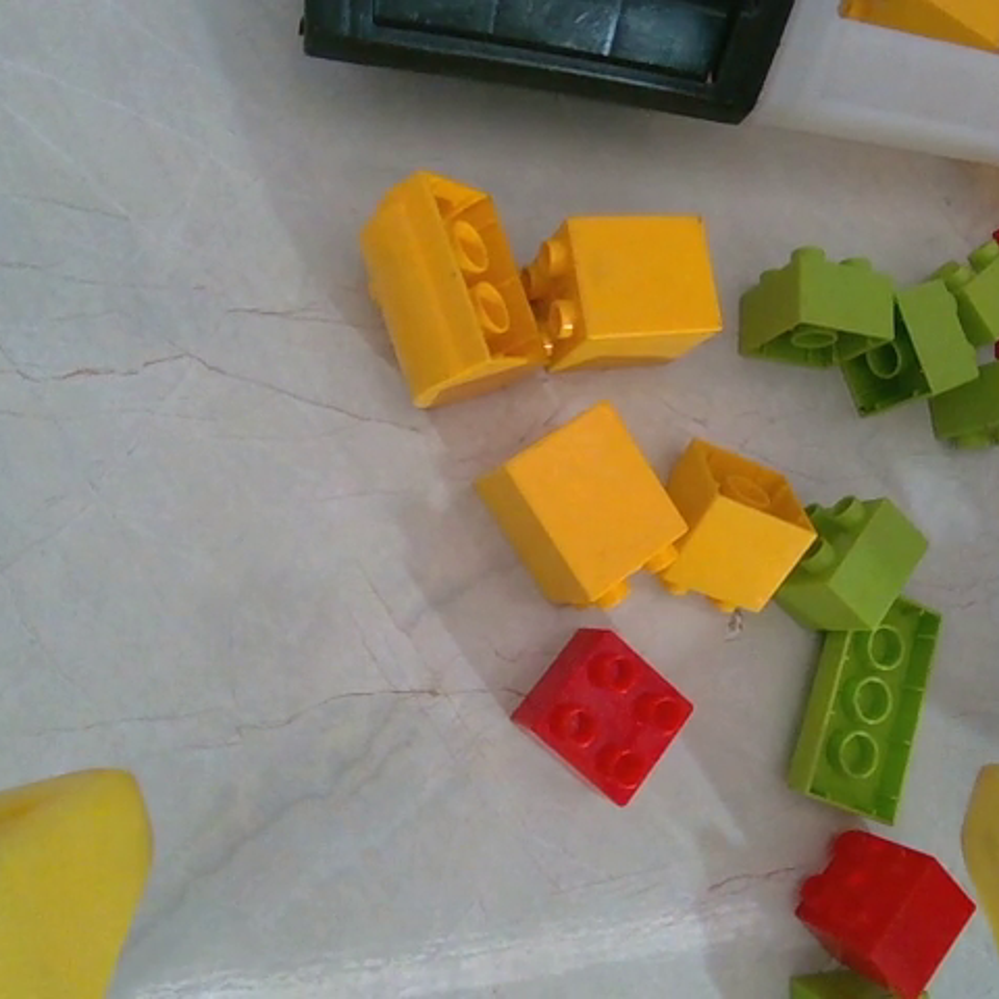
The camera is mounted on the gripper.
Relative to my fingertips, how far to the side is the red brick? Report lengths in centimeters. right: 1.3 cm
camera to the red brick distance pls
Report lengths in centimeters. 19.9 cm
